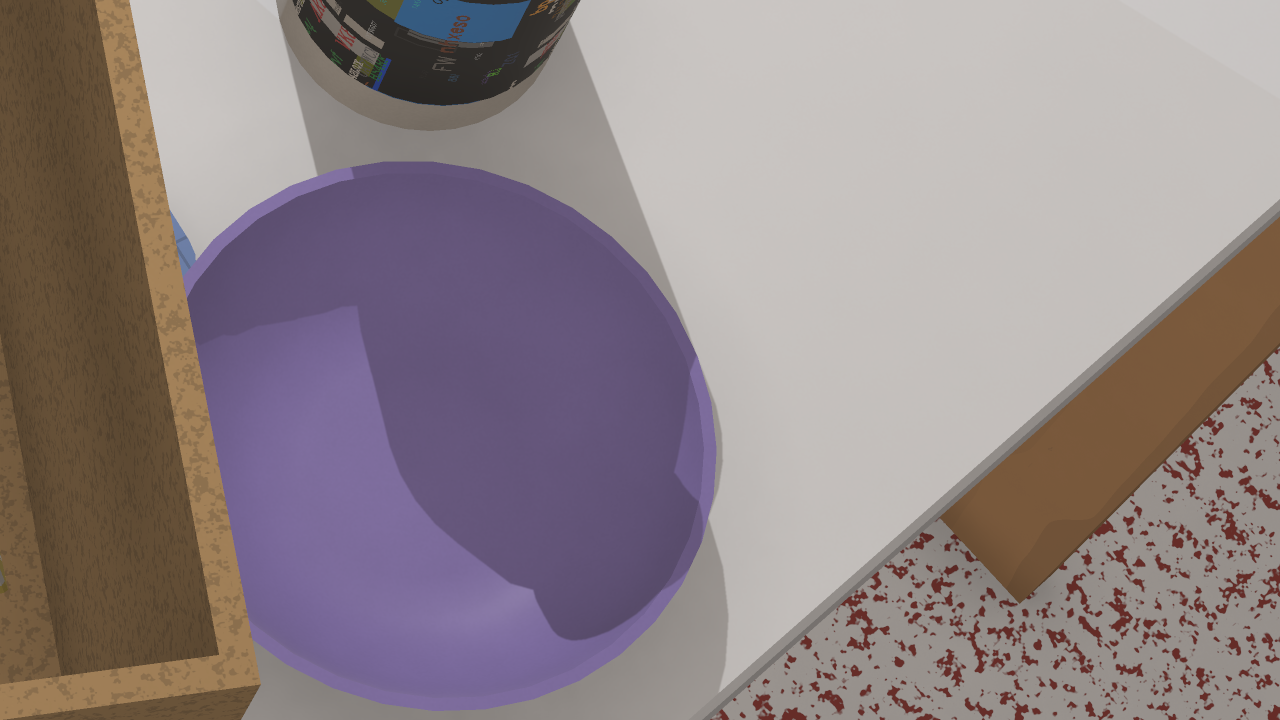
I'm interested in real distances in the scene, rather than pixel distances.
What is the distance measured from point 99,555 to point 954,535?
3.530ft

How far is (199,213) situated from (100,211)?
15.6 centimetres

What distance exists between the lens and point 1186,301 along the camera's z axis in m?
1.80

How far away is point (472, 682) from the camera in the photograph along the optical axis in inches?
42.50

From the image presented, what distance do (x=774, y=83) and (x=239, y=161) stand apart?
135 millimetres

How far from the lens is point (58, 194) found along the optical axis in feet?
3.32

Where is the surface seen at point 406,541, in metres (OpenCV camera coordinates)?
(-0.053, 0.041, 1.104)

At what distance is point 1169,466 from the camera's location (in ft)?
6.88

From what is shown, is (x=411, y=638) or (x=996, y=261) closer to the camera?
(x=411, y=638)

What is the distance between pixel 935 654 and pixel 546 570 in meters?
0.94

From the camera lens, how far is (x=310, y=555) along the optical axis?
109.7cm

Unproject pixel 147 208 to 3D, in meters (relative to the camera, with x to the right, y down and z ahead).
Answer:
(-0.096, -0.029, 0.937)

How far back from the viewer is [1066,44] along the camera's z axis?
1.20 meters

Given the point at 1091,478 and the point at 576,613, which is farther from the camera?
the point at 1091,478

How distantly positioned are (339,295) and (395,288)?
1.4cm

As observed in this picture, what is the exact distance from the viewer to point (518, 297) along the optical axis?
1125 millimetres

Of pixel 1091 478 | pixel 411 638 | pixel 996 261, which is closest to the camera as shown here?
pixel 411 638

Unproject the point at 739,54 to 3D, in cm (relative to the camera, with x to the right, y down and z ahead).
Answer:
(2.4, -7.4, 117.4)

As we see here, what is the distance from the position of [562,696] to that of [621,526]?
1.63 inches

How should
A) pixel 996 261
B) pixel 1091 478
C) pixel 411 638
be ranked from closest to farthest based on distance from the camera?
1. pixel 411 638
2. pixel 996 261
3. pixel 1091 478

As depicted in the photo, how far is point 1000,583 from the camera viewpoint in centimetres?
205.7

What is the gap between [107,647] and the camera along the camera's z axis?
1.02m
